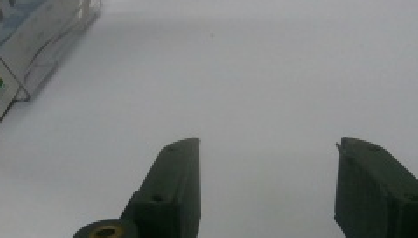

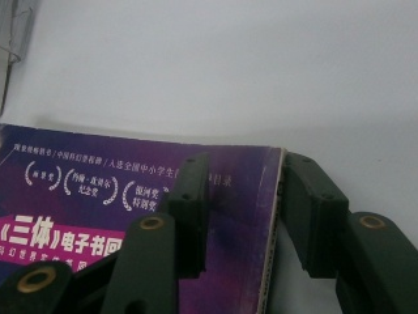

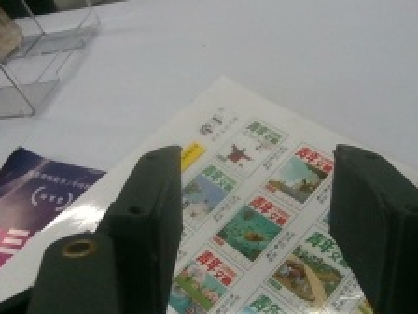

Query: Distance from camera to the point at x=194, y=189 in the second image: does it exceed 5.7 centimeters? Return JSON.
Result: {"answer": true}
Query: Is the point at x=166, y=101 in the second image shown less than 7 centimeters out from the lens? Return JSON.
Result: {"answer": false}
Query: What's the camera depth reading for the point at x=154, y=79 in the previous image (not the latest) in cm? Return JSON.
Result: {"answer_cm": 15.6}
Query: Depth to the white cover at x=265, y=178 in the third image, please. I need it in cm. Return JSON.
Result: {"answer_cm": 20.2}
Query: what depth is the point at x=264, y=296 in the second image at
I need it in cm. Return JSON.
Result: {"answer_cm": 8.4}
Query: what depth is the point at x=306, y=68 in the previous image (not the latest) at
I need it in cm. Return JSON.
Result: {"answer_cm": 11.6}
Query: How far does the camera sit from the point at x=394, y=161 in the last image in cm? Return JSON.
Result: {"answer_cm": 19.9}
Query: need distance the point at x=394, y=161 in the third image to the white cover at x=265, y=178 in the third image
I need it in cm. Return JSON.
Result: {"answer_cm": 6.5}
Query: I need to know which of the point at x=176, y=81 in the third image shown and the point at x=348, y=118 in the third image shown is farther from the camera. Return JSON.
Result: {"answer": "point at x=176, y=81 in the third image shown"}
